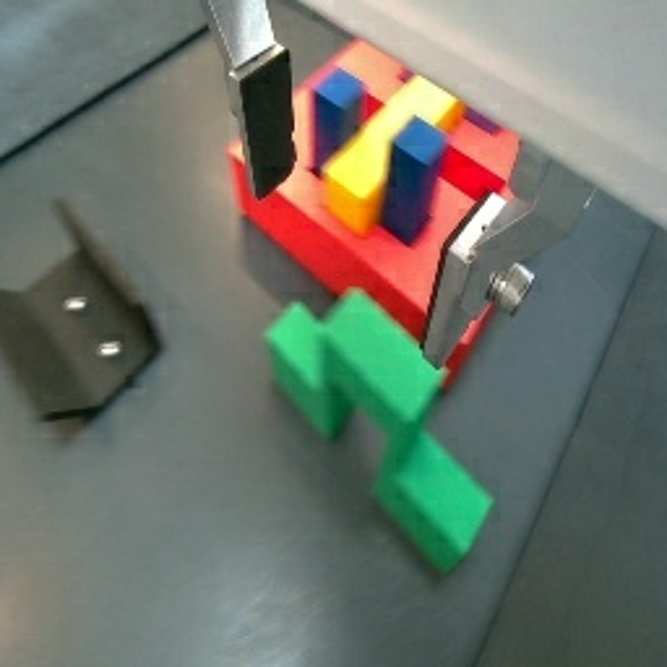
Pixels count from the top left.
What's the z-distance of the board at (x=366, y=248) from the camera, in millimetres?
303mm from the camera.
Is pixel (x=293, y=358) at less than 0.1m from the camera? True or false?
false
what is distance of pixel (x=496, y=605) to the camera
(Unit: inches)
About 10.0in.
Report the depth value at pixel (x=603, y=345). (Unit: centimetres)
Estimated at 33.7cm.
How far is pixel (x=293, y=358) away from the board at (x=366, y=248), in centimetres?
About 8.5cm.
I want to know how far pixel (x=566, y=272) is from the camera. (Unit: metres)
Maybe 0.369m.
